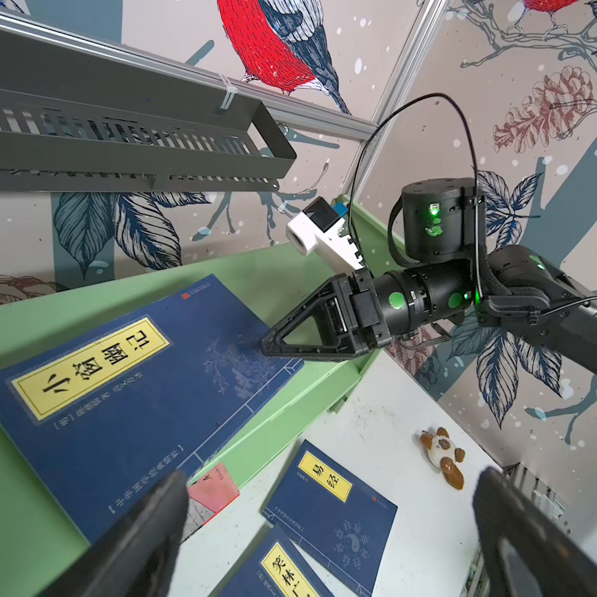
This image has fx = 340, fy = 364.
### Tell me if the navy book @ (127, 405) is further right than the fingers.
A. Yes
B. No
B.

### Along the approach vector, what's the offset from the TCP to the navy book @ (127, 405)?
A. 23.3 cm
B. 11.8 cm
B.

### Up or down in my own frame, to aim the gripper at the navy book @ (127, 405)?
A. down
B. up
A.

